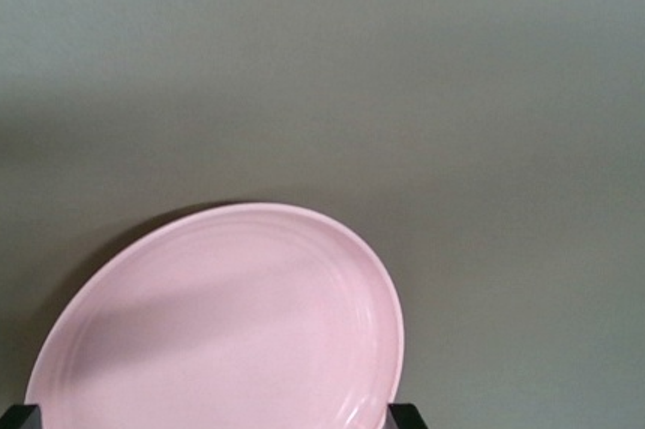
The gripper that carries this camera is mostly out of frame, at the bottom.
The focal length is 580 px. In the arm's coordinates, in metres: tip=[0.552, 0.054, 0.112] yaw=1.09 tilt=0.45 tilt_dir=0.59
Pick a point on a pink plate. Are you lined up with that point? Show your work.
Pink plate: at (215, 377)
Going straight down, the gripper lands at: (128, 264)
Offset right in the picture ~ 0.041 m
Offset up in the picture ~ -0.076 m
Picture right, in the arm's axes = (cos(yaw), sin(yaw)) = (cos(1.09), sin(1.09)) = (0.462, 0.887)
Picture up, in the arm's axes = (-sin(yaw), cos(yaw)) = (-0.887, 0.462)
Move = offset right * picture right + offset up * picture up = 0.041 * (0.462, 0.887) + (-0.076) * (-0.887, 0.462) = (0.086, 0.001) m
New position = tip + move = (0.552, 0.054) + (0.086, 0.001) = (0.638, 0.055) m
Distance to move = sqrt(0.086**2 + 0.001**2) = 0.086 m
Lined up (within 0.02 m)? 0.086 >= 0.02, so no
